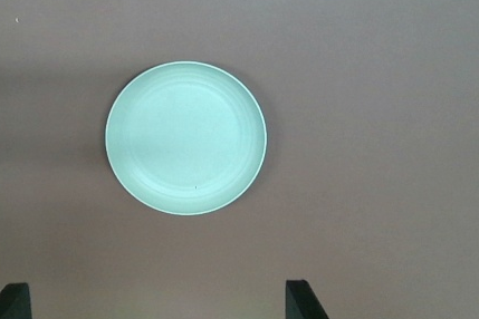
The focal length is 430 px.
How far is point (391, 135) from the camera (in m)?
0.619
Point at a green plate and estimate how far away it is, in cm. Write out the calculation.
Location: (185, 133)
Edges: (106, 138), (266, 138)
Apparent size = 266 - 106 = 160 px
Real size ≈ 22.5 cm
Depth = focal length * real size / apparent size = 430 * 22.5 / 160 = 60.5 cm
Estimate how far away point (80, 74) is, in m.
0.609
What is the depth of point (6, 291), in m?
0.140
